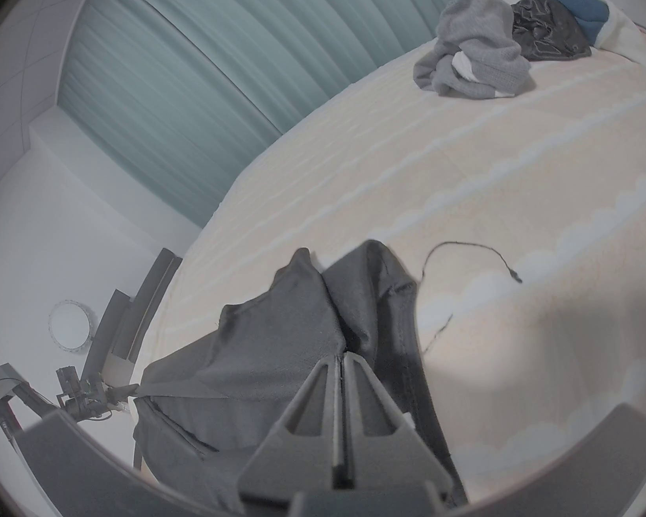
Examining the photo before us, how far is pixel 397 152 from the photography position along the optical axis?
20.5 cm

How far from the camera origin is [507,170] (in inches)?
4.11

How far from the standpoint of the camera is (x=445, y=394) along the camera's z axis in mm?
75

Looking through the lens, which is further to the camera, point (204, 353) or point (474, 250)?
point (204, 353)

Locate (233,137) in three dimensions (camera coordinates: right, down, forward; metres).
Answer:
(-0.735, -0.964, 1.424)

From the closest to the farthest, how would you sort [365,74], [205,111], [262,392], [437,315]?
[437,315]
[262,392]
[365,74]
[205,111]

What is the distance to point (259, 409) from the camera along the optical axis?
13.4cm

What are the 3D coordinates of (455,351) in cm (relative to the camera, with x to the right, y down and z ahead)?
(6.4, 4.6, 8.3)

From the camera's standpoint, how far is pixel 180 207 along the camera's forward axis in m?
2.177

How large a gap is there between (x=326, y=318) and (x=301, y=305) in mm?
32

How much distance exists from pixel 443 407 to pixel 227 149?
1964 mm

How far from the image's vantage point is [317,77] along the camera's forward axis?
3.285 feet

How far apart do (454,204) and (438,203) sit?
13 millimetres

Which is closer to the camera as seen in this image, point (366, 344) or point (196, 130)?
point (366, 344)

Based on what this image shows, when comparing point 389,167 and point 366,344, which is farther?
point 389,167

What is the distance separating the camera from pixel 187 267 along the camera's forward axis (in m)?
0.695

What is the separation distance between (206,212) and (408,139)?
8.300 feet

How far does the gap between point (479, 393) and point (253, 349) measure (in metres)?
0.164

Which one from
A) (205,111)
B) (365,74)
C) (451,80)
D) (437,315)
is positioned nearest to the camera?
(437,315)

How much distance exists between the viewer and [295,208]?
29.4 centimetres

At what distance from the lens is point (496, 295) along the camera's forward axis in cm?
8.1

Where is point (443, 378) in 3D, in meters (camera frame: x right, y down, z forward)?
(0.057, 0.058, 0.080)

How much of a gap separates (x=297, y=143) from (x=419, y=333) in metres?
0.670
